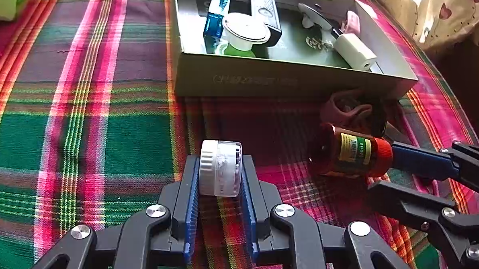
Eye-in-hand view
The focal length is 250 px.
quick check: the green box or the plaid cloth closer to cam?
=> plaid cloth
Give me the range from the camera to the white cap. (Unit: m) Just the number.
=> 0.105
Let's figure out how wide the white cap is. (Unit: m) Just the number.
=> 0.019
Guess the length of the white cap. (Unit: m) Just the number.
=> 0.026
